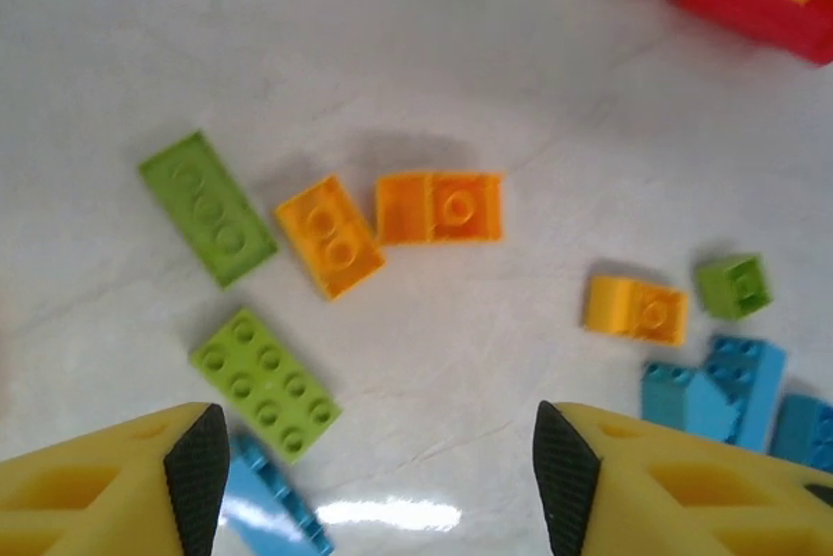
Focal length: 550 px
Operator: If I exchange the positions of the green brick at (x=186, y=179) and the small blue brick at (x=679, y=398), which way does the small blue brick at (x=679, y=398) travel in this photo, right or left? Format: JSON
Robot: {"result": "left"}
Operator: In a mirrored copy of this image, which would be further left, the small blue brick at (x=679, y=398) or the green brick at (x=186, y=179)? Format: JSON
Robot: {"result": "the small blue brick"}
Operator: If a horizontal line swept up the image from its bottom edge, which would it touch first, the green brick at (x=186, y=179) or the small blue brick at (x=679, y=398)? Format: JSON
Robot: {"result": "the small blue brick"}
